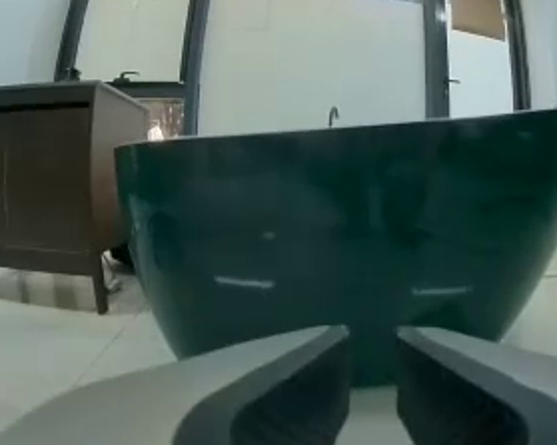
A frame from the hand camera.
Question: How far back from the lens is the point at x=466, y=24 (m)? Format: JSON
Answer: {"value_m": 2.00}

Question: Depth of the point at x=252, y=120 from the viewer (m)? Format: JSON
Answer: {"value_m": 2.13}

Question: Checking: how far is the point at x=390, y=46 from my camera right now (m)? Format: JSON
Answer: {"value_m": 2.06}

Question: How far is the point at x=412, y=44 from me, looking through this camera (m)? Format: JSON
Answer: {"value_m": 2.06}

Question: How far is the point at x=284, y=12 from me, looking through this camera (m)? Format: JSON
Answer: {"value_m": 2.04}

Question: Estimate how far from the lens the point at x=308, y=50 is. Use m. Format: JSON
Answer: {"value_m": 2.07}

